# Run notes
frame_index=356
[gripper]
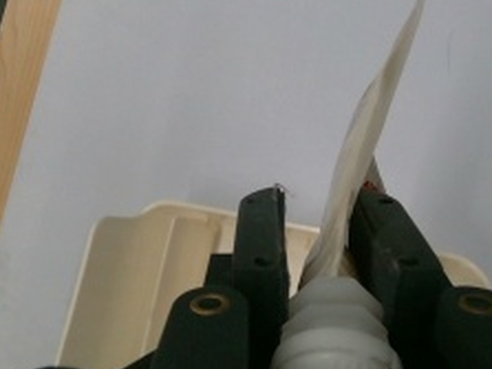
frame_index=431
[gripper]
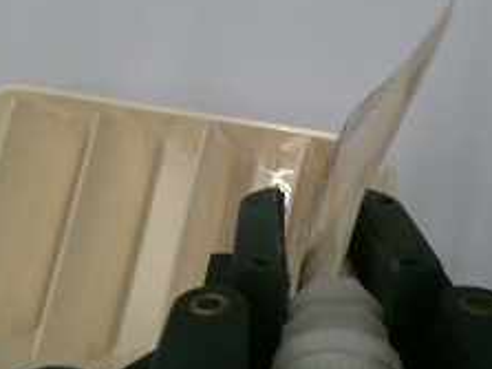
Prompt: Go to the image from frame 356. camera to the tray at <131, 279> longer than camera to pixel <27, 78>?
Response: nope

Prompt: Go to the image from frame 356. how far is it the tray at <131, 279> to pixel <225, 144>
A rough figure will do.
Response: about 5 inches

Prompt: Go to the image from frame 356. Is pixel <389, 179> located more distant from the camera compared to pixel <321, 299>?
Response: yep

